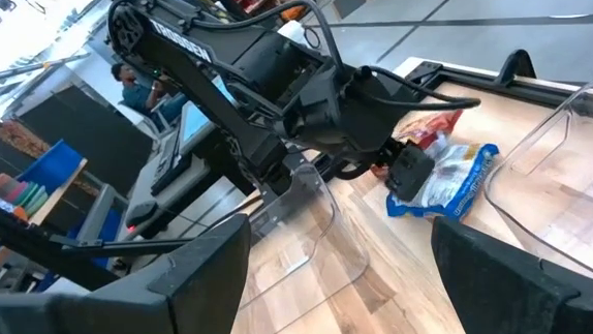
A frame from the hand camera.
The scene depth at the surface at <216, 259> is 3.1 inches.
The estimated depth of the surface at <384, 226> from the camera is 18.8 inches.
Measured in 3D, the distance from the surface at <356, 90> to the surface at <69, 178> is 109.8 inches.
The surface at <55, 169> lies at roughly 96.2 inches from the camera.
